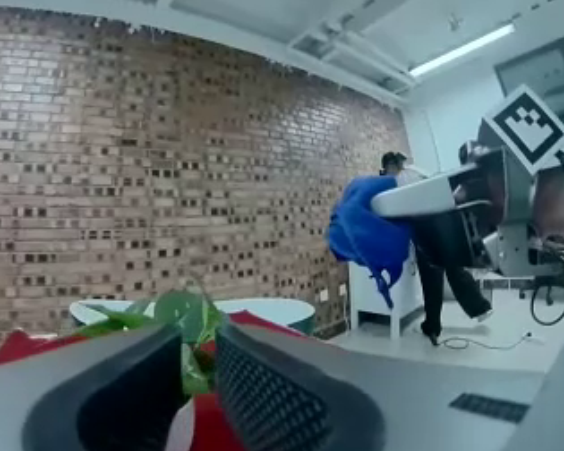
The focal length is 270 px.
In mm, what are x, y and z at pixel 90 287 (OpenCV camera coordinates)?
(-1138, 417, 1390)

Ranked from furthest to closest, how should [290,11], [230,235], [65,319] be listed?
[290,11], [230,235], [65,319]

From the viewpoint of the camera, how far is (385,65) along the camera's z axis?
11.532 feet

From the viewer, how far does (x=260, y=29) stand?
9.042 ft

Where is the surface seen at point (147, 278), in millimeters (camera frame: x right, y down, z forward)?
(-859, 369, 1638)

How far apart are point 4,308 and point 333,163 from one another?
3210 millimetres

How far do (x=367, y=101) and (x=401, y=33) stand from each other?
1.053 metres

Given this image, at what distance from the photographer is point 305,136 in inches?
111.09

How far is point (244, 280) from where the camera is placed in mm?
2169

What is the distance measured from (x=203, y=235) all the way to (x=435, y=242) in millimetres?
1821

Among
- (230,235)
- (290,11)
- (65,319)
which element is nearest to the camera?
(65,319)

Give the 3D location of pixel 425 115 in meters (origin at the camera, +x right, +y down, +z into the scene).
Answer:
(2.510, -1.774, 4.424)

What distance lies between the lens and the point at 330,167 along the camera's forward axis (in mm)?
3046

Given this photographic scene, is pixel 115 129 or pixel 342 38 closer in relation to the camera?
pixel 115 129

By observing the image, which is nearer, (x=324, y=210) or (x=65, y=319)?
(x=65, y=319)

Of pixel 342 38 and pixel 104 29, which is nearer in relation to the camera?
pixel 104 29

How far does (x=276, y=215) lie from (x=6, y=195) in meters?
2.073

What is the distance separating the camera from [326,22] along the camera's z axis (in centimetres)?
254.8

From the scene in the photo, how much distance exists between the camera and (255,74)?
2464mm

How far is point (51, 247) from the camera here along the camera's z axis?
1.246 meters

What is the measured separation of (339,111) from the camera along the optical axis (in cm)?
331.3

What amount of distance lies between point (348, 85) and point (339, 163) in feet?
4.160

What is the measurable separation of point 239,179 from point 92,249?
1.258 m
